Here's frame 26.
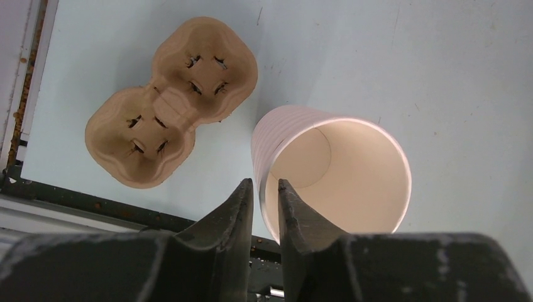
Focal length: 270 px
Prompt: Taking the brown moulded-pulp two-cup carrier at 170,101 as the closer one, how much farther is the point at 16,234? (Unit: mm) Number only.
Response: 74

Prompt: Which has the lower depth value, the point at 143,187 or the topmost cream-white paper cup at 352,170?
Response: topmost cream-white paper cup at 352,170

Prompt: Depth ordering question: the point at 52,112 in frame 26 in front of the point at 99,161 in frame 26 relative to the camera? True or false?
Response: false

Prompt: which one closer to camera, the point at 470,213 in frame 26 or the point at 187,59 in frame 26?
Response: point at 187,59 in frame 26

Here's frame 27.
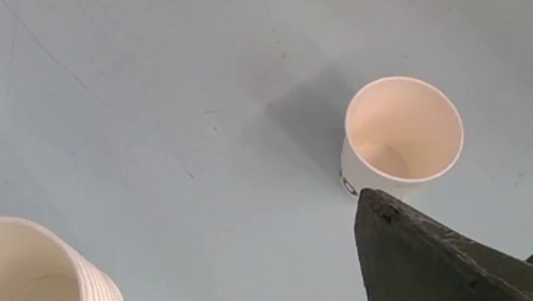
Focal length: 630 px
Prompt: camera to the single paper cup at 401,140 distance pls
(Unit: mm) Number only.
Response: 569

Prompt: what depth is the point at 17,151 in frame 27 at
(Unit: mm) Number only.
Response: 578

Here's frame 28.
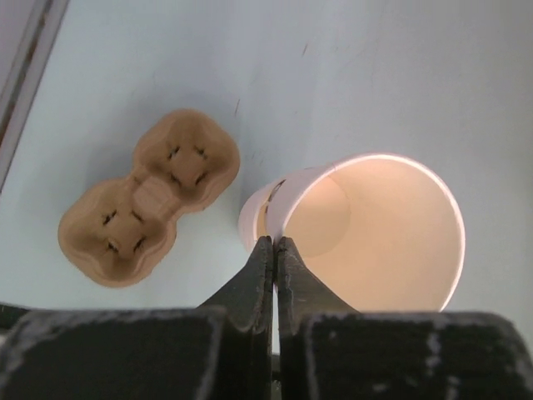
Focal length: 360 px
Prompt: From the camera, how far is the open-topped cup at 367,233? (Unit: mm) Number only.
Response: 207

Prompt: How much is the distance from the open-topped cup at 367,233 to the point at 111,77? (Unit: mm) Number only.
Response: 417

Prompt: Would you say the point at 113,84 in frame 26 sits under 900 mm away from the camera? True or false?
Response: true

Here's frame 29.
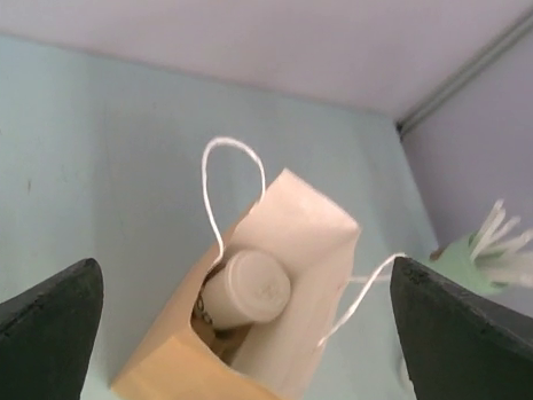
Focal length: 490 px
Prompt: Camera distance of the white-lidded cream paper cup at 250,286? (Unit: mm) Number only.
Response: 587

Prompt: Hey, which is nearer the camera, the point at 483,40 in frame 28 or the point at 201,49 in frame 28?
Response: point at 201,49 in frame 28

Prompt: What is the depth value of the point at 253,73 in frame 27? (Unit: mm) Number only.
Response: 626

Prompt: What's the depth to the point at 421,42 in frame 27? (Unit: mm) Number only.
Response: 652

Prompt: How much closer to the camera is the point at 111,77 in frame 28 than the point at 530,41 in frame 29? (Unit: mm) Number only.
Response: 497

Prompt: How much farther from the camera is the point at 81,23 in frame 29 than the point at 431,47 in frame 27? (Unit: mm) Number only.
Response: 119

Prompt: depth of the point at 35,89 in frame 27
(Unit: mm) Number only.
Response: 604

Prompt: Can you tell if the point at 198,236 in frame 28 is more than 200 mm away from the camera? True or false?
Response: true

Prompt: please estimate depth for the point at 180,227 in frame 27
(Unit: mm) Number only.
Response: 562

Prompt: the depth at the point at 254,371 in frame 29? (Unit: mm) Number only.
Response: 546

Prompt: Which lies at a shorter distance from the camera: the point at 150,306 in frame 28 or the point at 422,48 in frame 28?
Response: point at 150,306 in frame 28

